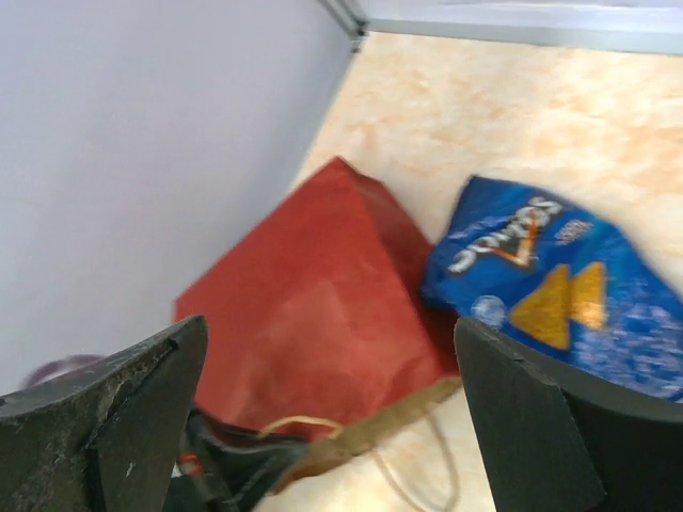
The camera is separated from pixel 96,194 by 0.531 meters.
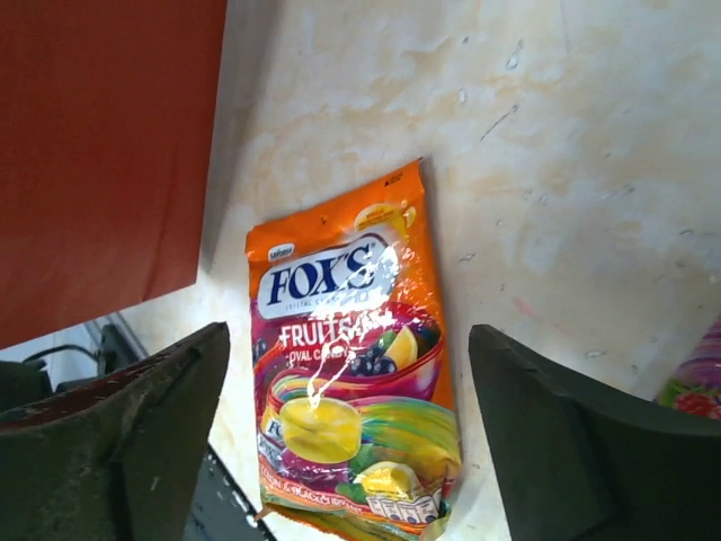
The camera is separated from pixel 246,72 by 0.297 meters.
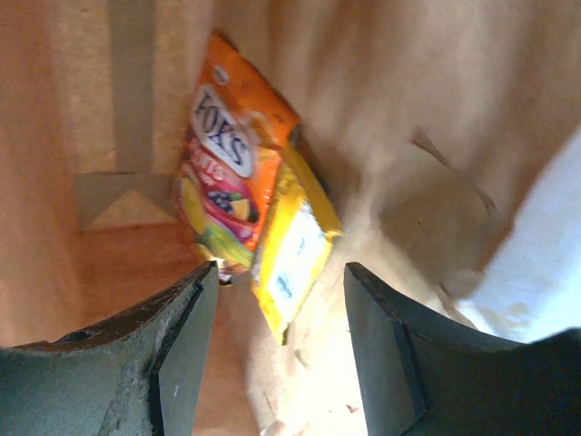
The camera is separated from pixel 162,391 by 0.080 meters.
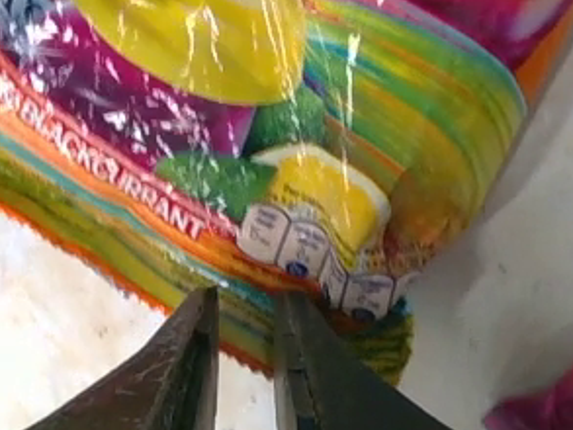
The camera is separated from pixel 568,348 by 0.142 meters.
